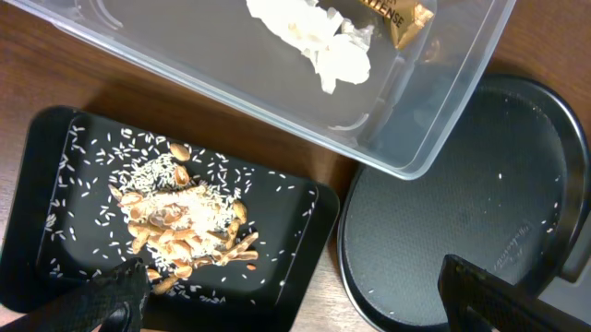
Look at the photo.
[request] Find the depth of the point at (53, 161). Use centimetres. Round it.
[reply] Approximately 26 centimetres.
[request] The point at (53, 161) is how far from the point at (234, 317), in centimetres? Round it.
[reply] Approximately 24 centimetres.
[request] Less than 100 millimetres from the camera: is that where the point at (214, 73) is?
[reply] No.
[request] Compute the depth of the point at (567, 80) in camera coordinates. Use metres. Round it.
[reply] Approximately 0.38 metres.
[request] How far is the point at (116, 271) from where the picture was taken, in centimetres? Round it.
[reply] Approximately 8 centimetres.
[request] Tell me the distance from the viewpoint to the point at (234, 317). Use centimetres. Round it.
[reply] Approximately 34 centimetres.
